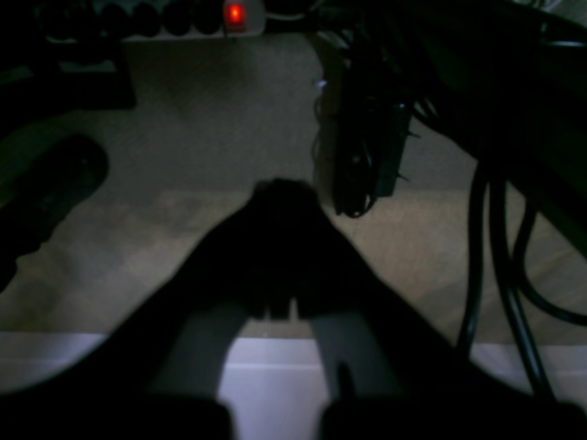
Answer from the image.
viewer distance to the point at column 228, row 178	70.3 cm
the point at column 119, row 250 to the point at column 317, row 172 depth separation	14.1 cm
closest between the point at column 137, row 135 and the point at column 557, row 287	the point at column 137, row 135
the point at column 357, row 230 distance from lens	79.6 cm
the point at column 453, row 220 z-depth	78.4 cm
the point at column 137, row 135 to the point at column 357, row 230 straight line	52.1 cm
